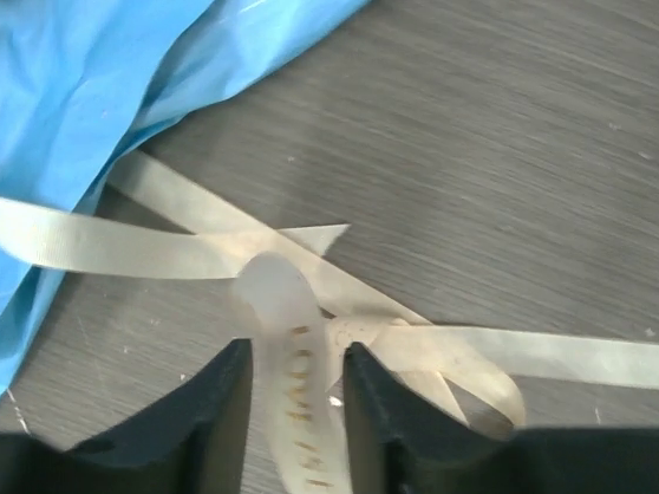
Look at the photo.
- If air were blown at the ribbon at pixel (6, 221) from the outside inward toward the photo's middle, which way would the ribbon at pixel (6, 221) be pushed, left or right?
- Right
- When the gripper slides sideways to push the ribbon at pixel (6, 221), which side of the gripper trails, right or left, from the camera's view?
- Right
